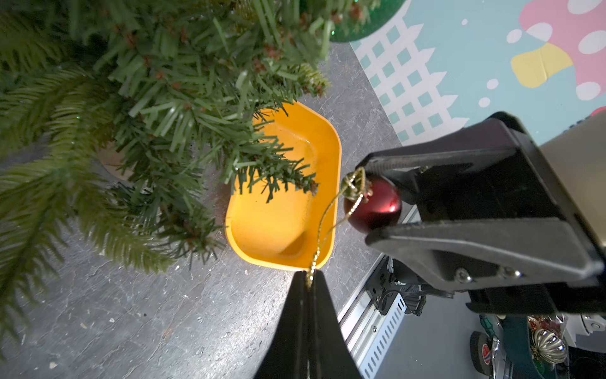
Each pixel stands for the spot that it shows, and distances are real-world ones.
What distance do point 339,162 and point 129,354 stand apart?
1.182 feet

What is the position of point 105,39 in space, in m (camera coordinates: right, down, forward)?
(-0.086, -0.059, 0.091)

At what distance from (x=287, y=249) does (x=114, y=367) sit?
0.739ft

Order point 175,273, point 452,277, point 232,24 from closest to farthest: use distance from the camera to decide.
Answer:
point 232,24 → point 452,277 → point 175,273

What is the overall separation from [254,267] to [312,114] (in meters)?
0.259

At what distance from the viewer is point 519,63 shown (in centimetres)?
43.5

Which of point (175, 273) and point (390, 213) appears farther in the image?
point (175, 273)

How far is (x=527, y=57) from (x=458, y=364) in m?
0.658

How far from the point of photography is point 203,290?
27.4 centimetres

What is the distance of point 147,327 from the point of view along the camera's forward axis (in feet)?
0.780

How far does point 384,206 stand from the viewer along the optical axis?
95 mm

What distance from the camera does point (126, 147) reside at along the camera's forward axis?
0.106 meters

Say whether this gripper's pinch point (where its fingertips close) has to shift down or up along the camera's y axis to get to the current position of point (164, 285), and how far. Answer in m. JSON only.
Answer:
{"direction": "down", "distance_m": 0.063}

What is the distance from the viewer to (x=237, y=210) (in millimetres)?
320

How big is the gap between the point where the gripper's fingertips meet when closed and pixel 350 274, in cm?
34.7

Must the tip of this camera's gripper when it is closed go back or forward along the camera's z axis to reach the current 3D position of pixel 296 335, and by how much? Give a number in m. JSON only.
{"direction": "back", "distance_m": 0.033}

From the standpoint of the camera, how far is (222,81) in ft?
0.330

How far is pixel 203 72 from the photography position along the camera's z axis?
0.321ft

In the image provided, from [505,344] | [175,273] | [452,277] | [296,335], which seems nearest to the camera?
[296,335]

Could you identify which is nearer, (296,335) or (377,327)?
(296,335)

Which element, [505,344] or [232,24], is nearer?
[232,24]

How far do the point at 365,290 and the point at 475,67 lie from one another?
52.3 centimetres

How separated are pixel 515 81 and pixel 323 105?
407 mm

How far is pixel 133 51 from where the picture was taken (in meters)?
0.090

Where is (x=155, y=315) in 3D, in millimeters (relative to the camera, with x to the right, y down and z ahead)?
(-173, 142, 243)

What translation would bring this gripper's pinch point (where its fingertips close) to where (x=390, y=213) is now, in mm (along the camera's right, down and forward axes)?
(38, -38, 1)

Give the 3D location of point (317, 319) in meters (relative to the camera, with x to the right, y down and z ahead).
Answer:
(0.004, 0.041, 0.069)
